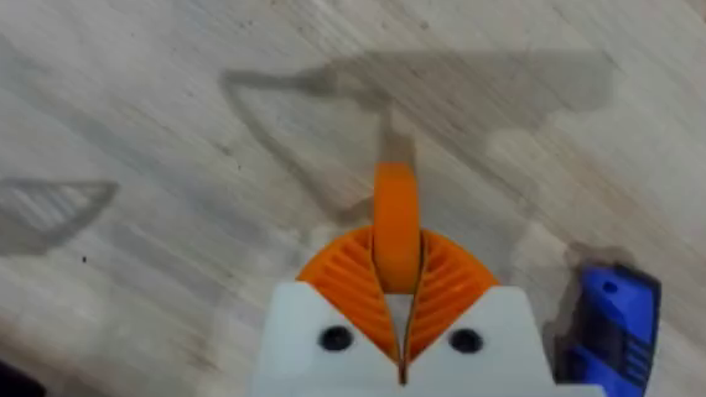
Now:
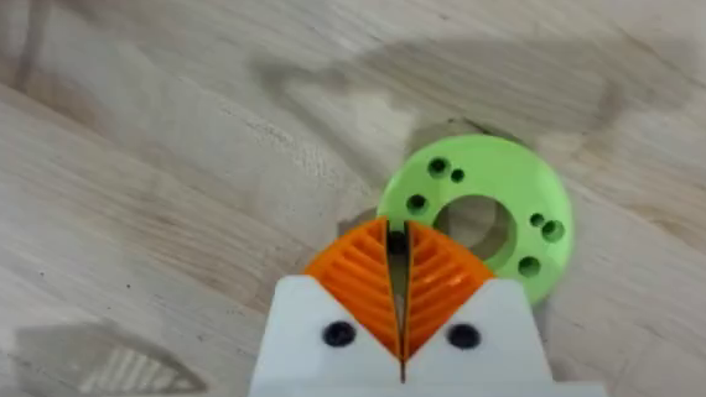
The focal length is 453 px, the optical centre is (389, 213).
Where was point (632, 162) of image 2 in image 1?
out of view
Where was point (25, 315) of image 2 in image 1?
out of view
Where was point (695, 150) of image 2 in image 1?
out of view
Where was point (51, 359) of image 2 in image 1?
out of view
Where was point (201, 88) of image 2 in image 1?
out of view
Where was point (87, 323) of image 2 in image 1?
out of view
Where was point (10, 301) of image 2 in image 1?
out of view
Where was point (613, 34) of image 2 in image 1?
out of view
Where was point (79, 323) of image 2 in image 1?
out of view
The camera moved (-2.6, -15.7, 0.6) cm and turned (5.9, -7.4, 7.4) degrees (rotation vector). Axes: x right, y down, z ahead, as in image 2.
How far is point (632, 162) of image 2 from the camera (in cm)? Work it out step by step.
Match in image 1: out of view, so can't triangulate
Depth ≈ 21.3 cm
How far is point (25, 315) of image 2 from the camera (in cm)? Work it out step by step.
Match in image 1: out of view, so can't triangulate
Depth ≈ 24.2 cm
